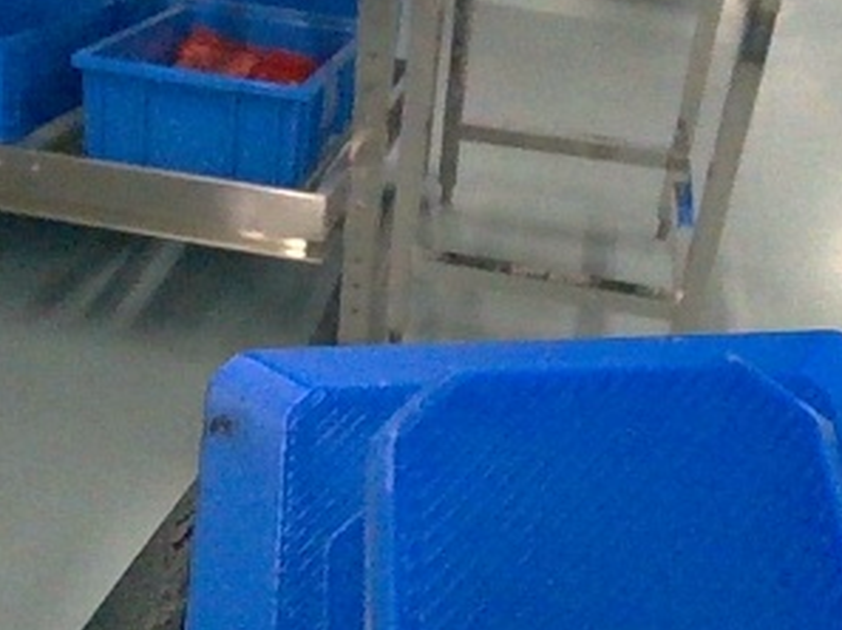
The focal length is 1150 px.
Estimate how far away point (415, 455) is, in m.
0.069
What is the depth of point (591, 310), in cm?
215.1
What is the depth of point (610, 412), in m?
0.070
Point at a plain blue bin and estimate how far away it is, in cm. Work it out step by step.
Pixel: (157, 114)
Edge pixels: (81, 67), (339, 110)
Size in pixels = √((339 − 81)² + (110 − 67)²) = 262 px
True size ≈ 38.8 cm
Distance = focal length × true size / size in pixels = 1150 × 38.8 / 262 = 170.3 cm
